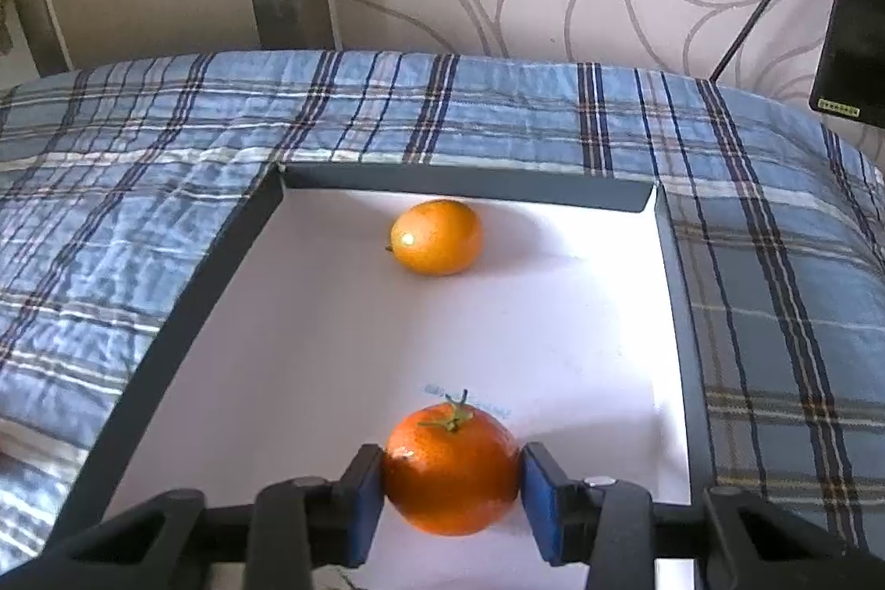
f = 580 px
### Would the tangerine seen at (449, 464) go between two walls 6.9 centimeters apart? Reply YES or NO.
YES

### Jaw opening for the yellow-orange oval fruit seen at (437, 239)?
3.8 centimeters

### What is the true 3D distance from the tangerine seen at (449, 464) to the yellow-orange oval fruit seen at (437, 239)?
12.0 centimeters

